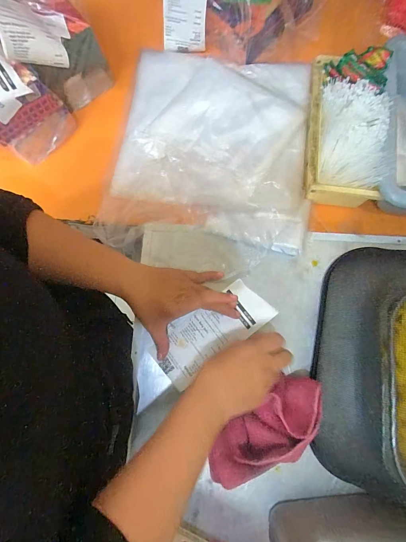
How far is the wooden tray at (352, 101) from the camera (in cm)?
42.5
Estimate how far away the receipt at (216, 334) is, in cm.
41.8
